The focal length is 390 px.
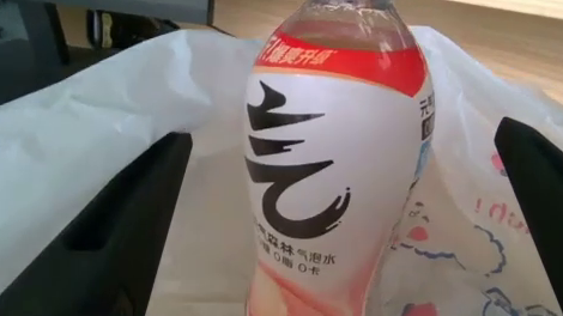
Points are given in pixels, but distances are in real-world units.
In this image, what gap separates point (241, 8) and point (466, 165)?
0.442 meters

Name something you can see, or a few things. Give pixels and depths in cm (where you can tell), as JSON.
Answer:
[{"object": "bag", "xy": [56, 172]}, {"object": "bottle", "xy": [338, 172], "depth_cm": 11.6}]

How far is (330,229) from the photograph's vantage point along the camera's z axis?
126mm

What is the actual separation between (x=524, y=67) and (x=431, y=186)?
9.57 inches

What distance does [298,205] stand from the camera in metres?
0.124

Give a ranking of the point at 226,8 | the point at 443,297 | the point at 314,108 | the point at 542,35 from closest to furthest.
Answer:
the point at 314,108, the point at 443,297, the point at 542,35, the point at 226,8

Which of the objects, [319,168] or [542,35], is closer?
[319,168]

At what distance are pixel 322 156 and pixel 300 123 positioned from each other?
12 millimetres

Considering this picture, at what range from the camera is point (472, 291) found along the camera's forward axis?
0.249 metres

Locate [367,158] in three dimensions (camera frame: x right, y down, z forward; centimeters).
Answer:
(2.5, 0.0, 11.4)

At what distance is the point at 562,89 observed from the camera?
39.9 centimetres

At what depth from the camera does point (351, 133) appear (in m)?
0.109

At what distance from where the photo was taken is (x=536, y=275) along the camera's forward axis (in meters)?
0.251

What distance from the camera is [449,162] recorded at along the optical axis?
256 mm

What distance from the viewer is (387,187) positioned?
121 millimetres

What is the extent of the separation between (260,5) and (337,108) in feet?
1.651

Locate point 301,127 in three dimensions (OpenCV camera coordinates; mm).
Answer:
(6, -9, 111)

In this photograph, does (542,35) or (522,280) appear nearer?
(522,280)
